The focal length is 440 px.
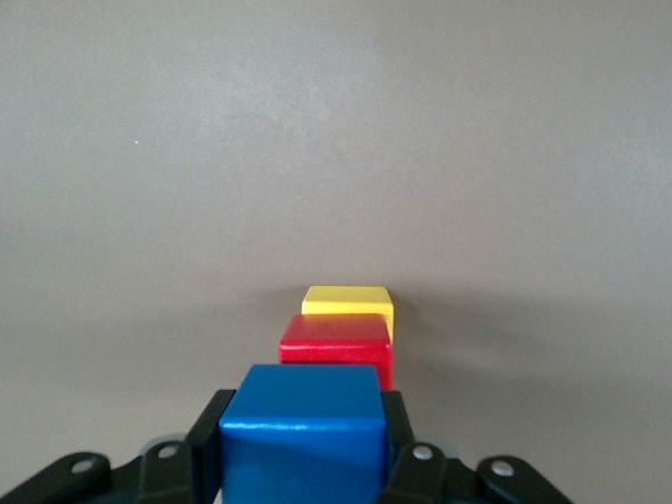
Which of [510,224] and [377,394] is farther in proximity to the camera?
[510,224]

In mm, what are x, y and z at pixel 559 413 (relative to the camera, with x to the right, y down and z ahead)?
(150, 108, 289)

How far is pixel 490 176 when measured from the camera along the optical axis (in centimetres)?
27.3

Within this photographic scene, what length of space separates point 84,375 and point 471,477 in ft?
0.923

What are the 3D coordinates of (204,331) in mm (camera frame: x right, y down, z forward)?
(-88, 53, 291)

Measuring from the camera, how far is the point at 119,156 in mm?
281

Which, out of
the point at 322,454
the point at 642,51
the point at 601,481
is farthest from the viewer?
the point at 601,481

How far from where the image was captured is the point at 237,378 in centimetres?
29.4

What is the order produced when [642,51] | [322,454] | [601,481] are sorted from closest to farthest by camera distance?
1. [322,454]
2. [642,51]
3. [601,481]

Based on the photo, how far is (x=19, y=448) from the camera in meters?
0.306

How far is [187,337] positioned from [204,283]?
0.129 feet

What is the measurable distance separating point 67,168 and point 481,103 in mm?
266

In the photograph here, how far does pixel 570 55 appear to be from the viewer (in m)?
0.263

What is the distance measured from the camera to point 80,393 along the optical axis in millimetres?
300

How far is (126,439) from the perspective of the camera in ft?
0.992

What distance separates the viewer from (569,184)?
0.272 metres

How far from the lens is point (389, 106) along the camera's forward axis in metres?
0.270

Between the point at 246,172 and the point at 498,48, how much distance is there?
0.173m

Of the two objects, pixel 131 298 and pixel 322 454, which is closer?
pixel 322 454

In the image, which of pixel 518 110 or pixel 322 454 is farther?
pixel 518 110

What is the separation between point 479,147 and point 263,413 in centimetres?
21.0

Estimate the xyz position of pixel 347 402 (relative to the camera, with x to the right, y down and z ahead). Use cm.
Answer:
(0.4, 4.9, 14.1)

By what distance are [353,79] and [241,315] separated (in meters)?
0.166
